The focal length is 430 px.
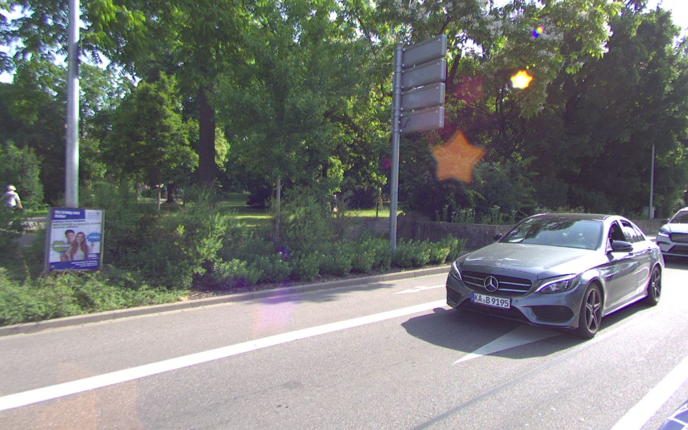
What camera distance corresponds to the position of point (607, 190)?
2595cm

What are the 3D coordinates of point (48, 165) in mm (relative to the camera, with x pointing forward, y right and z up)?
(32688, -22695, 3666)

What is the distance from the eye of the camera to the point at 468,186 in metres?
15.0

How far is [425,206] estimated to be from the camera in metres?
15.3

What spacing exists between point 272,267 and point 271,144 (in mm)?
2967

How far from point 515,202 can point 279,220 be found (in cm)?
1101

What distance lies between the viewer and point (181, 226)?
6978 millimetres

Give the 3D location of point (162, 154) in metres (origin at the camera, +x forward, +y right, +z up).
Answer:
(26.84, -11.39, 3.64)

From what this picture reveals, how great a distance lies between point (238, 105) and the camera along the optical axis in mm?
9613

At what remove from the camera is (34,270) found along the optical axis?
6.13 metres

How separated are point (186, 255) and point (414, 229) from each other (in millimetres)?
9671

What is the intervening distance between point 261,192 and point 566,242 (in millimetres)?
45047

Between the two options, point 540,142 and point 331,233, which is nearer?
point 331,233

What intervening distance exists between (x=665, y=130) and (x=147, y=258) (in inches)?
985

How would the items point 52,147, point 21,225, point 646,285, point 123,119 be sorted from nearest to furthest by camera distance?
point 646,285, point 21,225, point 123,119, point 52,147

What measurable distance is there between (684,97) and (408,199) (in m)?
13.8

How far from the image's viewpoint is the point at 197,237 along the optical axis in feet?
22.6

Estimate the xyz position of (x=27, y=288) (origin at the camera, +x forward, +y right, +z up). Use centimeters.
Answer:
(573, -423, -95)

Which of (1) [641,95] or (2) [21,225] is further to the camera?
(1) [641,95]

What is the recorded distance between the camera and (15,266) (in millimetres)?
6516

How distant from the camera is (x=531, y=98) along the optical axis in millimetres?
16204

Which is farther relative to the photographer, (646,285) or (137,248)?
(137,248)

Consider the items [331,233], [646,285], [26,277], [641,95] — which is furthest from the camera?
[641,95]
